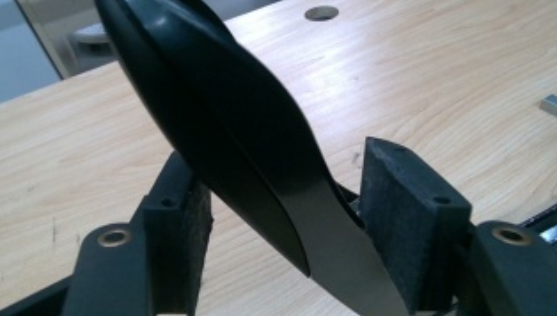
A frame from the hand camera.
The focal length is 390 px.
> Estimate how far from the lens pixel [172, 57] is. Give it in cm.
6.1
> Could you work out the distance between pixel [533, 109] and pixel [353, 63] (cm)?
18.2
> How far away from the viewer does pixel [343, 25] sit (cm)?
52.6
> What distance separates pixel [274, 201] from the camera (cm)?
8.1
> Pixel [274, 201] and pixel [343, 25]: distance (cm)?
49.2
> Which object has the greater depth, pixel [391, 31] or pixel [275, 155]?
pixel [391, 31]
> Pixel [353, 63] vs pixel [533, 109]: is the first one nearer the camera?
nope
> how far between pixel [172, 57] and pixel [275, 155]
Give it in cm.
2.7
